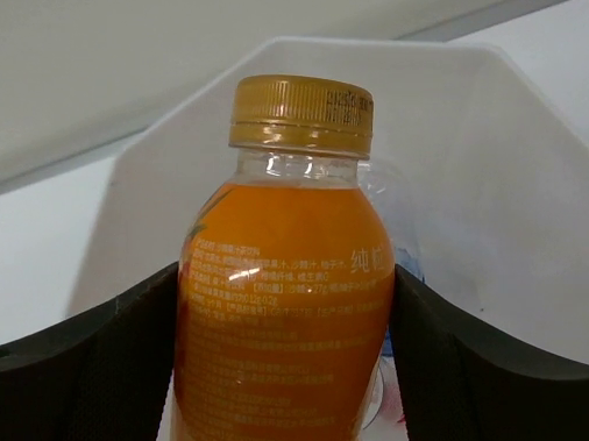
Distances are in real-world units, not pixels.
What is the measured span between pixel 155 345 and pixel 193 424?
23 millimetres

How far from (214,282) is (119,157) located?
11.6cm

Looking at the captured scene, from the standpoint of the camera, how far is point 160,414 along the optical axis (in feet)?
0.410

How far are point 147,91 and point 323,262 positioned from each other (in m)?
0.464

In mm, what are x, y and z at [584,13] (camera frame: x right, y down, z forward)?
(286, -204, 437)

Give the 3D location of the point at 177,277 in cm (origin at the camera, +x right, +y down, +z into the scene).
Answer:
(-3.5, 1.7, 13.8)

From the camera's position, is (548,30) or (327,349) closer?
(327,349)

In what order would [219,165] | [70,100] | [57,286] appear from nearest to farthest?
[219,165], [70,100], [57,286]

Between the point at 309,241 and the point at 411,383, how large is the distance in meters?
0.044

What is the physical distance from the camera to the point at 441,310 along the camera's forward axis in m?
0.102

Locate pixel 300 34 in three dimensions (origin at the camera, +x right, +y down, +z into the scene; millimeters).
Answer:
(7, -193, 470)

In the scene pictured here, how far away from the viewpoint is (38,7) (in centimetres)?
37.9

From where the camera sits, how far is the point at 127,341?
0.335ft

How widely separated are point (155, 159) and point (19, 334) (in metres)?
0.469

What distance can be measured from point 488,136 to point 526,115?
0.028 meters

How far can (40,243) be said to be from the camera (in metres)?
0.580

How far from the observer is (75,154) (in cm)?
59.6

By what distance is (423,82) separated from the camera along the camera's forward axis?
187 millimetres

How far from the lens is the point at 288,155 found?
11.8cm

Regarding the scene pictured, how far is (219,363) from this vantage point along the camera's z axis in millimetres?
112

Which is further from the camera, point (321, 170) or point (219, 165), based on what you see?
point (219, 165)

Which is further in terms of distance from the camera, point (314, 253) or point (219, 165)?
point (219, 165)

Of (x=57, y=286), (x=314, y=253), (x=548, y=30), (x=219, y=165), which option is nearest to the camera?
(x=314, y=253)
